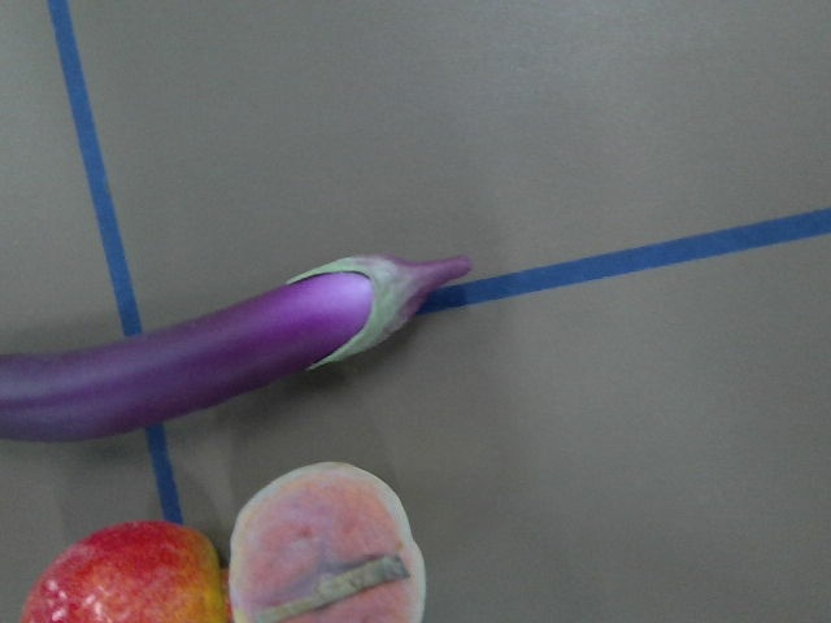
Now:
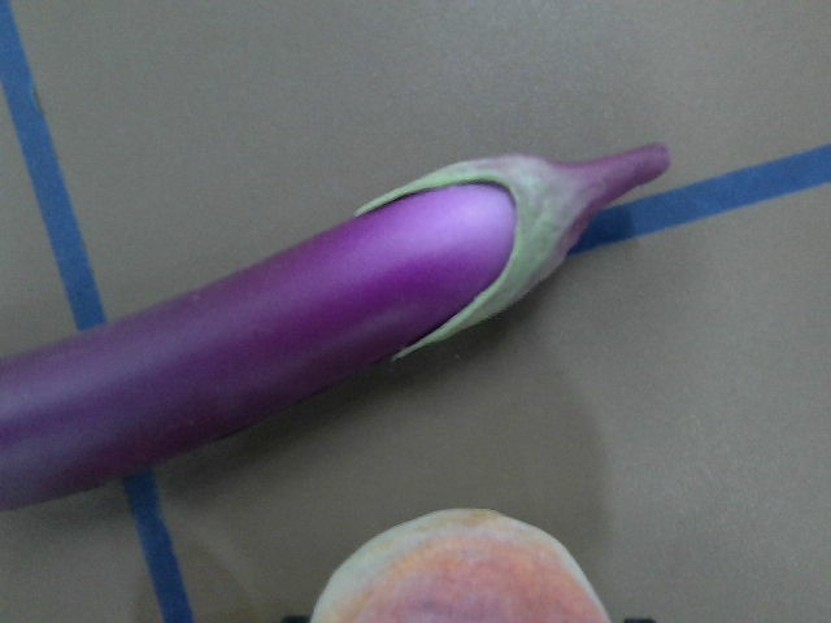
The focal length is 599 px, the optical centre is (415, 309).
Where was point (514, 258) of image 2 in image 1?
[371, 319]
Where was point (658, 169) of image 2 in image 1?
[463, 271]
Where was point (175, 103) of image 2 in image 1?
[193, 198]
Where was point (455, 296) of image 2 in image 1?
[337, 337]
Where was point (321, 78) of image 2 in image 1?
[282, 190]
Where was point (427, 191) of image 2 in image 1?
[327, 274]
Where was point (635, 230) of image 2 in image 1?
[467, 301]
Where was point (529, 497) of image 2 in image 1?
[392, 462]
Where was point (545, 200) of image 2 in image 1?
[391, 286]
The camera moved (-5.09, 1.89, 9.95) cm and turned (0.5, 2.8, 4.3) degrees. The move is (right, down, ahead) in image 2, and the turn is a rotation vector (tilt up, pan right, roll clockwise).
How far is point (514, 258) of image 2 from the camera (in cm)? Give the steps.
Match in image 1: (371, 319)
Lens distortion: small
With the camera's turn undone = (371, 319) rotated by (-0.5, -2.8, -4.3) degrees = (343, 329)
Shift in x = 343 - 514 = -171 px
Pixels from centre = 343 - 415 = -72 px
Depth = (focal length · move right - pixels from centre · move ahead) / shift = (599 · (-5.09) - (-72) · 9.95) / (-171) = (-3048.91 - (-716.4)) / (-171) = -2332.51 / (-171) = 13.6 cm
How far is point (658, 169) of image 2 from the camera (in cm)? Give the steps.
Match in image 1: (463, 271)
Lens distortion: small
With the camera's turn undone = (463, 271) rotated by (-0.5, -2.8, -4.3) degrees = (431, 274)
Shift in x = 431 - 658 = -227 px
Pixels from centre = 431 - 415 = 16 px
Depth = (focal length · move right - pixels from centre · move ahead) / shift = (599 · (-5.09) - 16 · 9.95) / (-227) = (-3048.91 - 159.2) / (-227) = -3208.11 / (-227) = 14.1 cm
